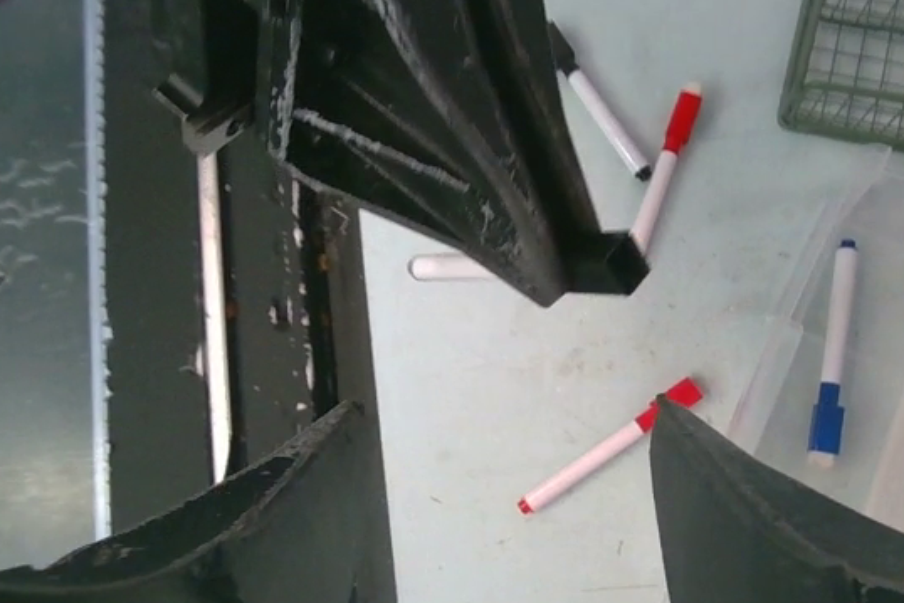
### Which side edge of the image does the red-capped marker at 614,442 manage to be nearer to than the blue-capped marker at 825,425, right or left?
left

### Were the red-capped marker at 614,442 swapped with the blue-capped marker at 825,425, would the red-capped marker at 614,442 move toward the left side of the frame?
no

